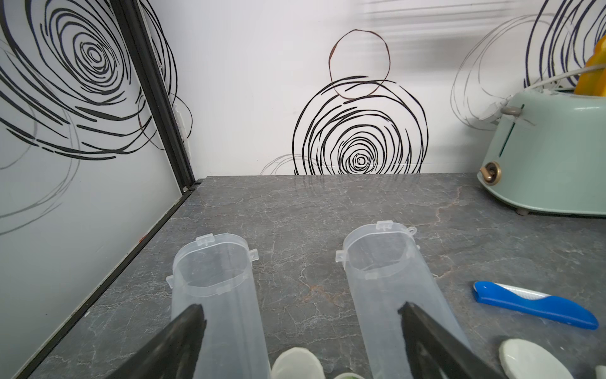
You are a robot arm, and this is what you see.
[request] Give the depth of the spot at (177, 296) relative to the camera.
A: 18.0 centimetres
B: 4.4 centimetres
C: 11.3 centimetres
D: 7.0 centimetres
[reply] A: 18.0 centimetres
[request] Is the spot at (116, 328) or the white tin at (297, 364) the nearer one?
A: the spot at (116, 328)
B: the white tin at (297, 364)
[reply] B: the white tin at (297, 364)
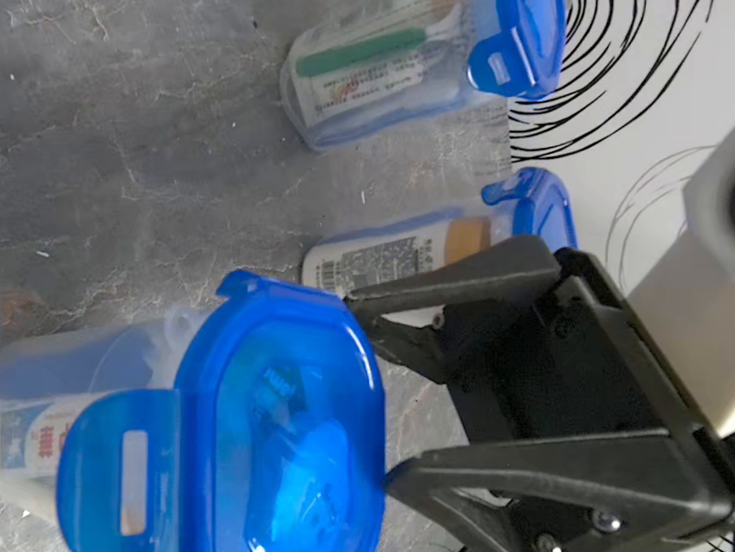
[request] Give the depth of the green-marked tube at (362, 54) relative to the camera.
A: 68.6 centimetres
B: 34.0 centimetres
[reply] B: 34.0 centimetres
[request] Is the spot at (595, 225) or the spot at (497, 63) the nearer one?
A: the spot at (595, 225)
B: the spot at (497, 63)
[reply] B: the spot at (497, 63)
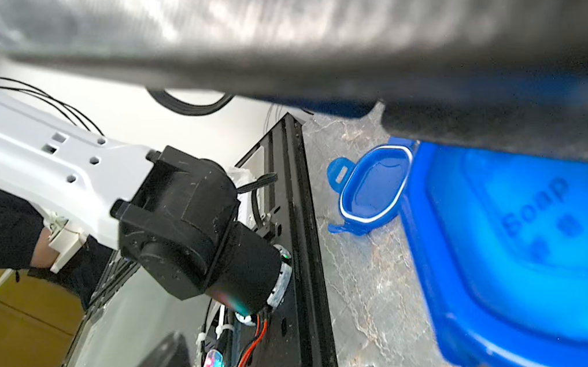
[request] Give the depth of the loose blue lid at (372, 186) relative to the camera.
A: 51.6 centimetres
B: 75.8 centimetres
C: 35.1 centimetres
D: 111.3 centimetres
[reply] C: 35.1 centimetres
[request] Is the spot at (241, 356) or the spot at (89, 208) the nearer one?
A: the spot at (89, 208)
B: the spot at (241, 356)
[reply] A: the spot at (89, 208)
